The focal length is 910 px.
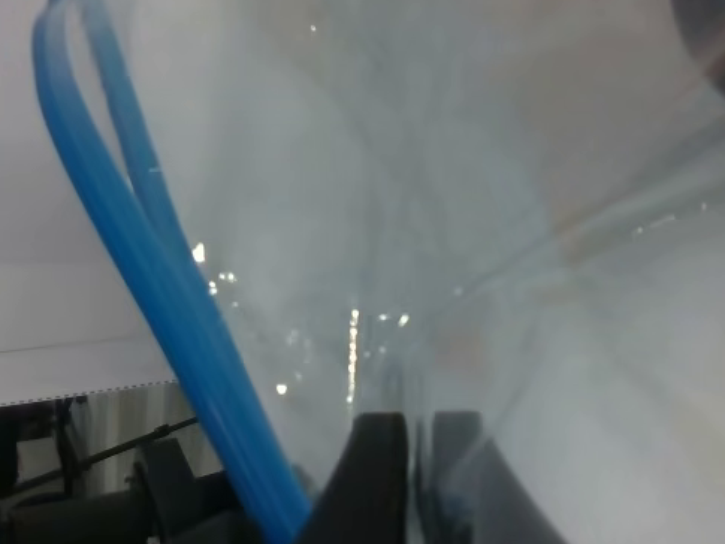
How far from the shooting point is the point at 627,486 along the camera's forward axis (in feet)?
0.883

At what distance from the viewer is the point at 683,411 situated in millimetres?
261

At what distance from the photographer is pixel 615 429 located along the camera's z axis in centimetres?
27.5

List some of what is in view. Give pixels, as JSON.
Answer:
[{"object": "blue strip", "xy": [135, 245]}]

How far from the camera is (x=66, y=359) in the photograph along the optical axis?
65.66 inches

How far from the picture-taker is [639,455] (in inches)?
10.59

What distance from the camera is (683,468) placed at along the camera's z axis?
259 mm

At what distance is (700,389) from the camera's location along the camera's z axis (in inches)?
10.13
